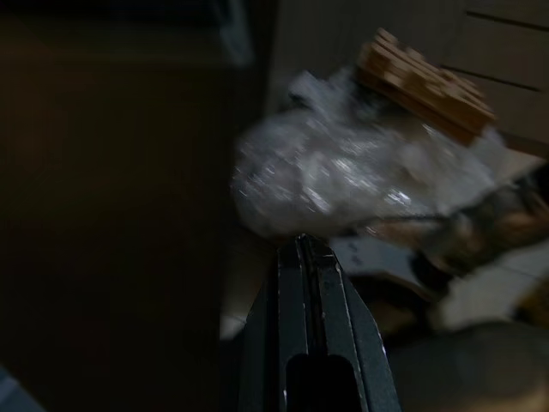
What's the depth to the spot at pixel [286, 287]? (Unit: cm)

Somewhere near 8.0 centimetres.

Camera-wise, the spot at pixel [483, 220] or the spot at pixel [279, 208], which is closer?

The spot at pixel [483, 220] is closer to the camera.

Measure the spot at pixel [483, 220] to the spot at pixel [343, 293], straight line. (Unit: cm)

I'd say 28.0 centimetres.

